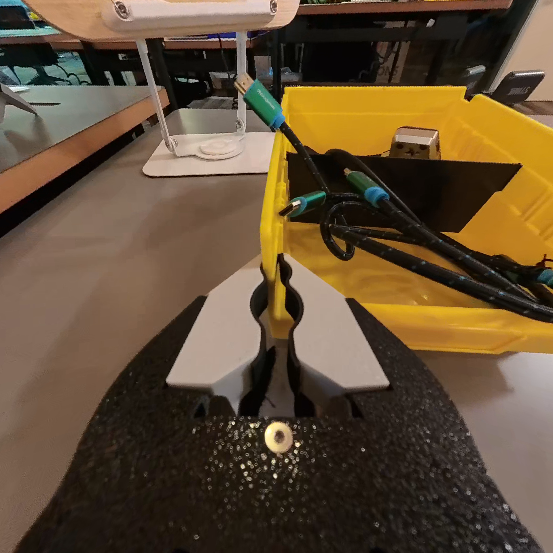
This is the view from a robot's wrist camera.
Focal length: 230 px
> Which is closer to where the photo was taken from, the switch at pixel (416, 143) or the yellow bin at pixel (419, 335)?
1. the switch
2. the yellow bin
2.
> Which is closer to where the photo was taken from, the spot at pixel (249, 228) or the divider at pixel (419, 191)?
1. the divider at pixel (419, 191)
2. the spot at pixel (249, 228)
1.
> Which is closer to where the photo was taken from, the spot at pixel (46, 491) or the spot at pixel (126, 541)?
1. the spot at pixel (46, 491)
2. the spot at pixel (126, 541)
2.
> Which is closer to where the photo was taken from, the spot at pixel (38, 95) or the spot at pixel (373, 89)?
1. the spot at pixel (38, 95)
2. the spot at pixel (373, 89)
2.
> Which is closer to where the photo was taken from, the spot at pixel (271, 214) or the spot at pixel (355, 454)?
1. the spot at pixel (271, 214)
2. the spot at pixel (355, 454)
2.
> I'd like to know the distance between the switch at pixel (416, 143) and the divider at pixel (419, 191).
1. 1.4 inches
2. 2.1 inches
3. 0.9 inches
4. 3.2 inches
2.
